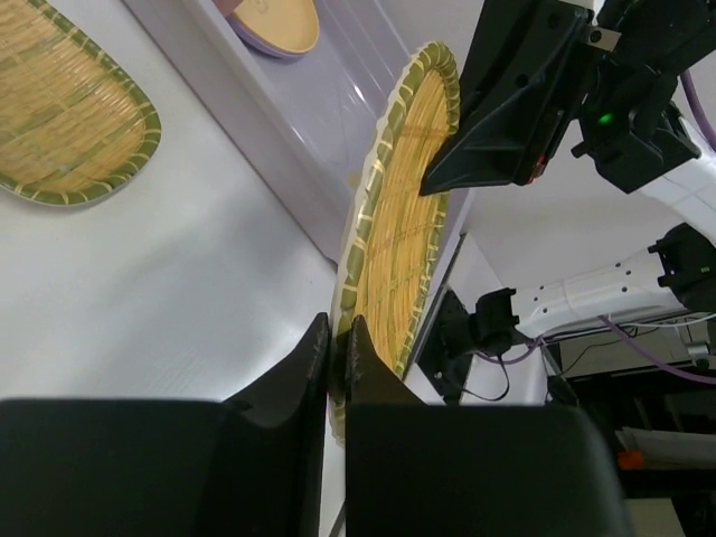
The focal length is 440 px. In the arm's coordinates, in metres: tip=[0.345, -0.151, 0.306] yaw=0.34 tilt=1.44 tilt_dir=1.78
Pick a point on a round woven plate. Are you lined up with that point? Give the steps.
Round woven plate: pixel (394, 228)
Where the gripper would land if it went straight down: (77, 425)
Error right in the picture ≈ 0.052 m
Error up in the picture ≈ 0.073 m
Picture right, in the arm's axes = (cos(yaw), sin(yaw)) = (cos(0.34), sin(0.34)) = (0.943, 0.333)
Picture up, in the arm's axes = (-sin(yaw), cos(yaw)) = (-0.333, 0.943)
Move = error right × picture right + error up × picture up = 0.052 × (0.943, 0.333) + 0.073 × (-0.333, 0.943) = (0.025, 0.086) m
Target = tip + move = (0.345, -0.151) + (0.025, 0.086) = (0.370, -0.065) m
Distance to move = √(0.025² + 0.086²) = 0.090 m
Lined up (within 0.02 m)? 0.090 ≥ 0.02, so no
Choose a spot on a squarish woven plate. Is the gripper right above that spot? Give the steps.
Squarish woven plate: pixel (81, 129)
Where the gripper would land if it went straight down: (77, 425)
Error right in the picture ≈ -0.074 m
Error up in the picture ≈ 0.245 m
Picture right, in the arm's axes = (cos(yaw), sin(yaw)) = (cos(0.34), sin(0.34)) = (0.943, 0.333)
Picture up, in the arm's axes = (-sin(yaw), cos(yaw)) = (-0.333, 0.943)
Move = error right × picture right + error up × picture up = -0.074 × (0.943, 0.333) + 0.245 × (-0.333, 0.943) = (-0.151, 0.206) m
Target = tip + move = (0.345, -0.151) + (-0.151, 0.206) = (0.194, 0.055) m
Distance to move = √((-0.151)² + 0.206²) = 0.255 m
Lined up (within 0.02 m)? 0.255 ≥ 0.02, so no
